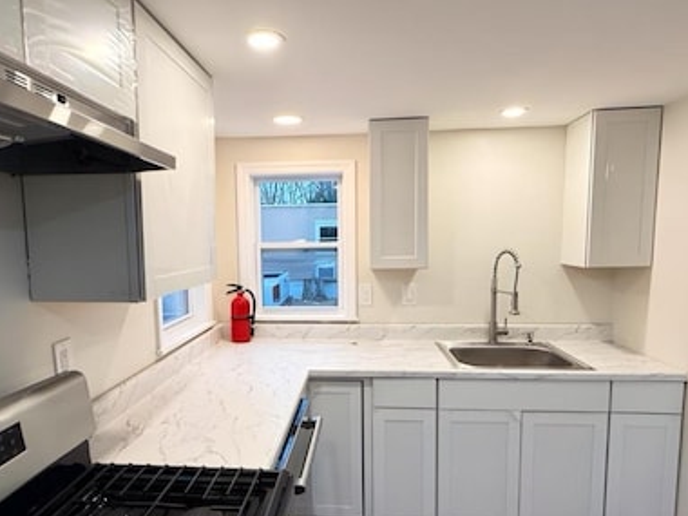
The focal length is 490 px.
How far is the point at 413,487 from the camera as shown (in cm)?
241

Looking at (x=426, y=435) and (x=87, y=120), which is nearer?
(x=87, y=120)

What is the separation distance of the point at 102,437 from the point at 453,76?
1858 millimetres

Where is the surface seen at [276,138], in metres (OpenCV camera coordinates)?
(-0.43, -0.72, 3.05)

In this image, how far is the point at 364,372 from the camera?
237cm

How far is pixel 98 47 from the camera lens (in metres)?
1.15

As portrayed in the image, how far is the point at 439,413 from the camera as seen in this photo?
2.39 m

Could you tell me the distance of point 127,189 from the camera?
1236mm

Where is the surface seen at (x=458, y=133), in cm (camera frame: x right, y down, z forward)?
(67, -73, 302)

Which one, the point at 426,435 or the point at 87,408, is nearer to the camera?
the point at 87,408

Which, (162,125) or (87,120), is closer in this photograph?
(87,120)

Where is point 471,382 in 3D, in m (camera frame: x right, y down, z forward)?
(0.61, 0.61, 2.37)

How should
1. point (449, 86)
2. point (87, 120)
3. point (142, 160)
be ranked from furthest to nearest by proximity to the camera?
point (449, 86), point (142, 160), point (87, 120)

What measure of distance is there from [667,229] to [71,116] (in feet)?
8.55

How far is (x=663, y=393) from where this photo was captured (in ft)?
7.52

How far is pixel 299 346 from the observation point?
9.32 feet

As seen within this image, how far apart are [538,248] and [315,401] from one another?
161 centimetres

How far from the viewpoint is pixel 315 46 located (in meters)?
1.70

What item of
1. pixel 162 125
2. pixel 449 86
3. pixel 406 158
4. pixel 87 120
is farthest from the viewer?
pixel 406 158

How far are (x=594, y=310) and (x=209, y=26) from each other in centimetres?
261

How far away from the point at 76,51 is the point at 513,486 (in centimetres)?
247

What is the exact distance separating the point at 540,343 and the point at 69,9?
2.73 metres

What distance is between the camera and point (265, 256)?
3127mm
